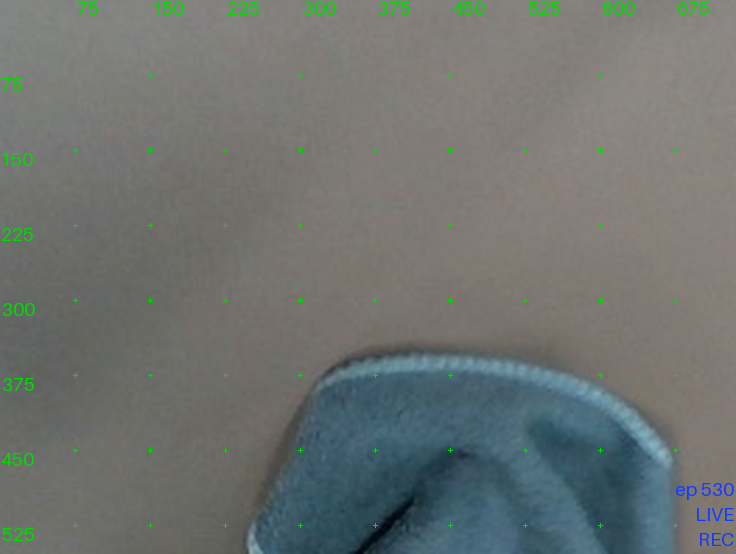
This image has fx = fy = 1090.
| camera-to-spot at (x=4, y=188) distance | 11.2 inches. |
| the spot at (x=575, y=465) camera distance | 13.3 inches. |
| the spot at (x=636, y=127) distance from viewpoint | 11.5 inches. |
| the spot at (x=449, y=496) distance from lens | 13.1 inches. |
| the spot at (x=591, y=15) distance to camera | 10.9 inches. |
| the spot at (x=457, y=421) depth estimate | 12.7 inches. |
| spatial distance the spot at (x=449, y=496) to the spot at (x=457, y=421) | 1.1 inches. |
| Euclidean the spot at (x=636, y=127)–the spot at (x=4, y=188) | 6.5 inches. |
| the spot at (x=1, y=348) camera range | 12.0 inches. |
